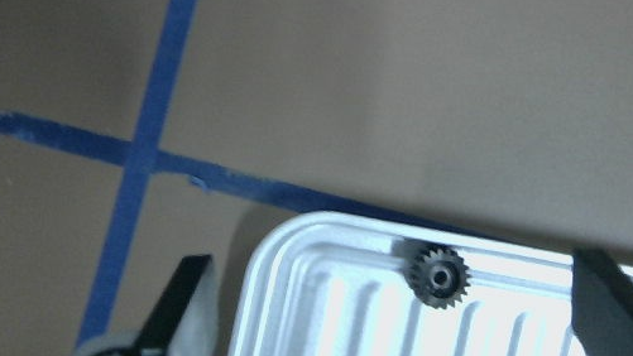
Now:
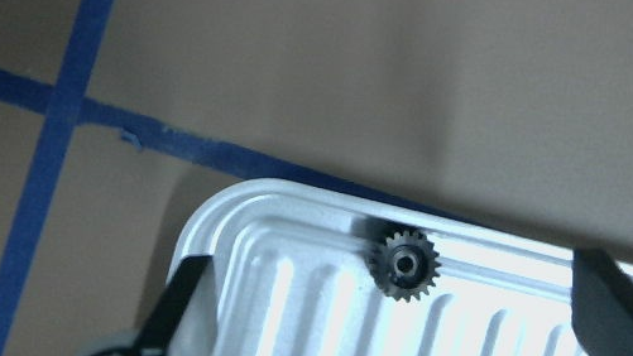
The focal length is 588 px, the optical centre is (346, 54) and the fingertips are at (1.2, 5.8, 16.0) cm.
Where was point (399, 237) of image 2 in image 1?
[435, 255]
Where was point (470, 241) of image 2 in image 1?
[495, 255]
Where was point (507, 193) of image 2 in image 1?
[522, 211]
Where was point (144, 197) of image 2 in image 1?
[212, 233]
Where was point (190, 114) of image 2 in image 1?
[248, 159]
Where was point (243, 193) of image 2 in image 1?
[299, 225]
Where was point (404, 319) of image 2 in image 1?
[441, 324]
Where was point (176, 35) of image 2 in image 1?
[234, 92]
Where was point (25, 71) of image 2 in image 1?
[105, 130]
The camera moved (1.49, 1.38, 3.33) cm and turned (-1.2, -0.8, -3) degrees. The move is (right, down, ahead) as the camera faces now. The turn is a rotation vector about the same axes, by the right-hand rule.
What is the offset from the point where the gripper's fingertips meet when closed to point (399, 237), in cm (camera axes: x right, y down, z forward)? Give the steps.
In image 1: (435, 255)
Lens distortion: small
With the camera's turn undone = (435, 255) rotated by (1.2, 0.8, 3) degrees = (432, 246)
Disparity in x = 432 - 399 = 33 px
Pixels from centre = 432 - 346 = 86 px
Depth = (focal length × move right - pixels from centre × move ahead) / disparity = (588 × 1.49 - 86 × 3.33) / 33 = (876.12 - 286.38) / 33 = 589.74 / 33 = 17.9 cm
Right of the camera = (x - centre x) × depth / focal length = (399 - 346) × 17.9 / 588 = 1.6 cm
Down from the camera = (y - centre y) × depth / focal length = (237 - 54) × 17.9 / 588 = 5.6 cm
Offset = (right, down, depth) - fingertips = (1.6, 5.6, 17.9) - (1.2, 5.8, 16.0) = (0.4, -0.2, 1.9) cm
Between the fingers? no
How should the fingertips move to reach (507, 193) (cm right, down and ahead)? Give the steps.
In image 1: (522, 211)
Lens distortion: small
With the camera's turn undone = (522, 211) rotated by (1.2, 0.8, 3) degrees = (522, 208)
Disparity in x = 522 - 507 = 15 px
Pixels from centre = 522 - 346 = 176 px
Depth = (focal length × move right - pixels from centre × move ahead) / disparity = (588 × 1.49 - 176 × 3.33) / 15 = (876.12 - 586.08) / 15 = 290.04 / 15 = 19.3 cm
Right of the camera = (x - centre x) × depth / focal length = (507 - 346) × 19.3 / 588 = 5.3 cm
Down from the camera = (y - centre y) × depth / focal length = (193 - 54) × 19.3 / 588 = 4.6 cm
Offset = (right, down, depth) - fingertips = (5.3, 4.6, 19.3) - (1.2, 5.8, 16.0) = (4.1, -1.2, 3.3) cm
Between the fingers? no
